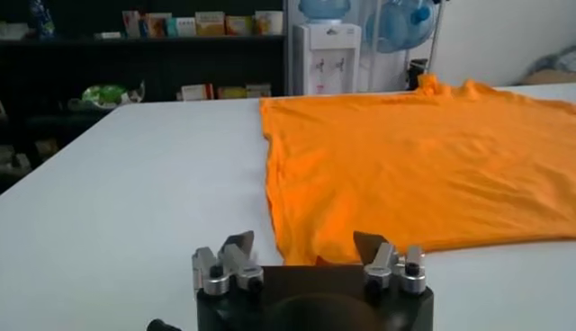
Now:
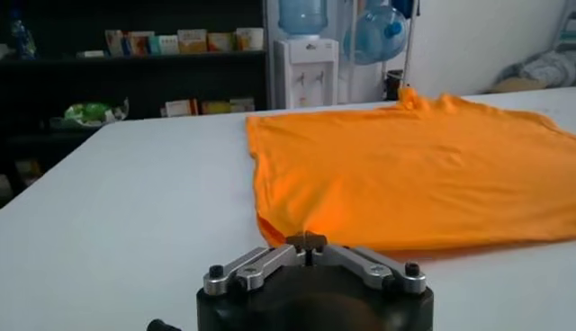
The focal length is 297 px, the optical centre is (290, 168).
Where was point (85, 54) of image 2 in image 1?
[102, 35]
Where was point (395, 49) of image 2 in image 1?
[421, 36]
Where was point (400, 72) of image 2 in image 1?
[425, 61]
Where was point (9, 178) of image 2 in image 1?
[28, 157]
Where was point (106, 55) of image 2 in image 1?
[123, 36]
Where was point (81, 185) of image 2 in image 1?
[88, 169]
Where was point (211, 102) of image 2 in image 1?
[228, 87]
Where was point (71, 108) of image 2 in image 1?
[88, 90]
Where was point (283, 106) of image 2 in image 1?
[301, 93]
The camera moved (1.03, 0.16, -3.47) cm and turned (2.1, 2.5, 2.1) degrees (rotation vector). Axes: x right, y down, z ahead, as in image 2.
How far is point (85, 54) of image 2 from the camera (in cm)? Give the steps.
In image 1: (102, 35)
Lens distortion: small
With the camera's turn undone = (102, 35) rotated by (-2.1, -2.5, -2.1) degrees = (82, 51)
Parallax in x = 82 − 85 = -3 px, too small to triangulate
Depth ≈ 154.2 cm
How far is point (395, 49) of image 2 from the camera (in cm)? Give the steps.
In image 1: (421, 36)
Lens distortion: small
With the camera's turn undone = (421, 36) rotated by (-2.1, -2.5, -2.1) degrees = (399, 47)
Parallax in x = 399 − 395 = 4 px, too small to triangulate
Depth ≈ 153.9 cm
